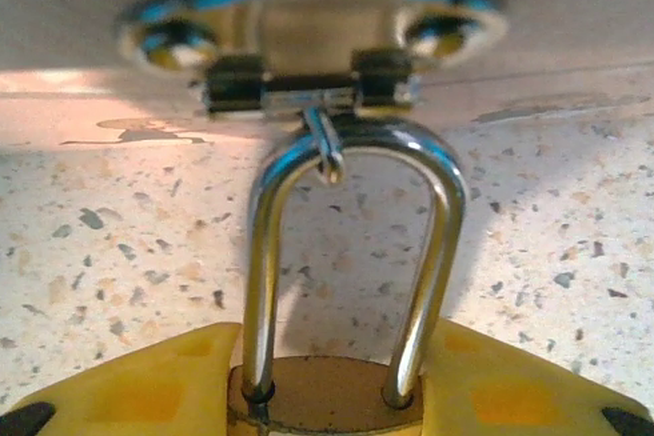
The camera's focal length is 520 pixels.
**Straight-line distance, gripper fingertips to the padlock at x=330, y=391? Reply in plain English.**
Distance from the fingertips to the padlock at x=330, y=391: 0.015 meters.

